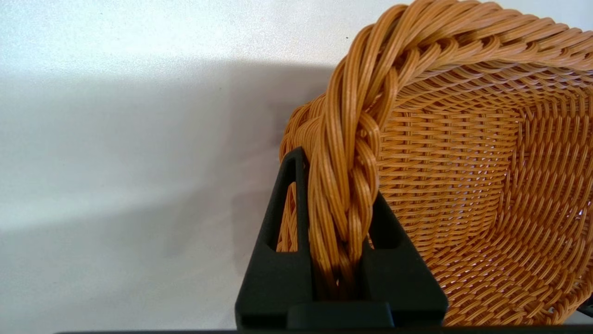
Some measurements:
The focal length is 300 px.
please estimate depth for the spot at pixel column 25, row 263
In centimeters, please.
12 cm, roughly.
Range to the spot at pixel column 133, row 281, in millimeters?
About 140 mm.
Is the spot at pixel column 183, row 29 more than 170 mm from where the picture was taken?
no
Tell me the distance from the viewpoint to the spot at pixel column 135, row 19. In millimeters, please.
Somewhere near 118 mm.
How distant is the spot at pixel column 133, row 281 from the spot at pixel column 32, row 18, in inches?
Estimated: 4 in.
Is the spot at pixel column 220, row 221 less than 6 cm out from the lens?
no
